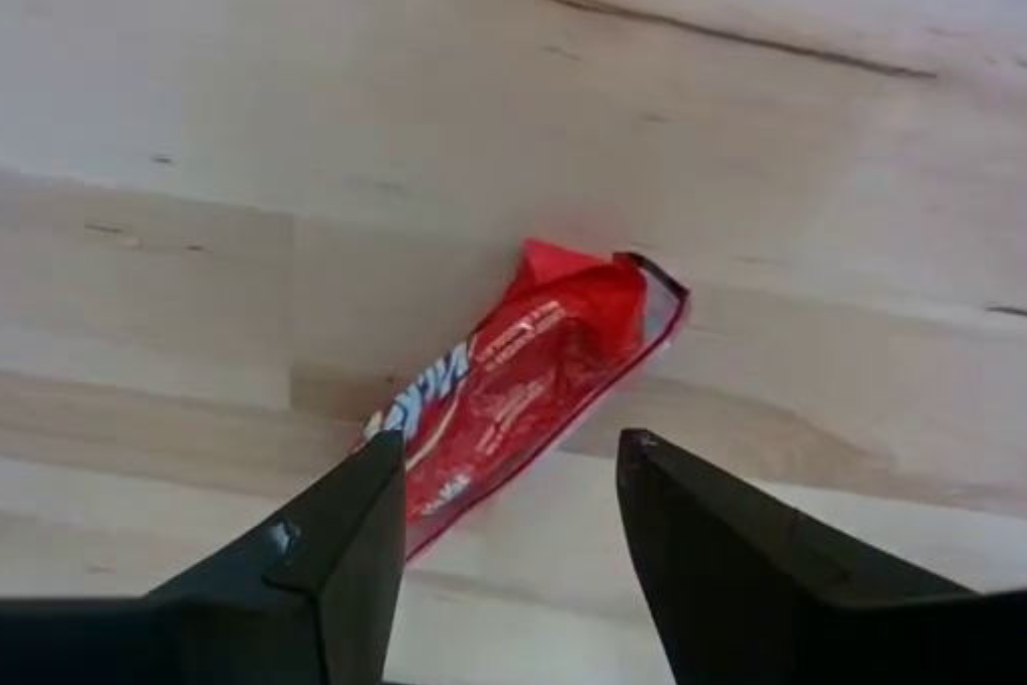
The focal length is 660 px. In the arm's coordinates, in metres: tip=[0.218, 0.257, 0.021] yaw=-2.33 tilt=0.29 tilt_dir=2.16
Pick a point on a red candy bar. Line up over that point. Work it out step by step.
Red candy bar: pixel (523, 390)
Where the gripper would land: (528, 419)
Error right in the image ≈ -0.001 m
Error up in the image ≈ 0.006 m
Image right, in the arm's axes = (cos(yaw), sin(yaw)) = (cos(-2.33), sin(-2.33)) = (-0.688, -0.725)
Image up, in the arm's axes = (-sin(yaw), cos(yaw)) = (0.725, -0.688)
Move = error right × image right + error up × image up = -0.001 × (-0.688, -0.725) + 0.006 × (0.725, -0.688) = (0.005, -0.003) m
Goal = tip + move = (0.218, 0.257) + (0.005, -0.003) = (0.223, 0.254) m
Distance to move = √(0.005² + (-0.003)²) = 0.006 m
Lined up before moving (within 0.02 m)? 0.006 < 0.02, so yes
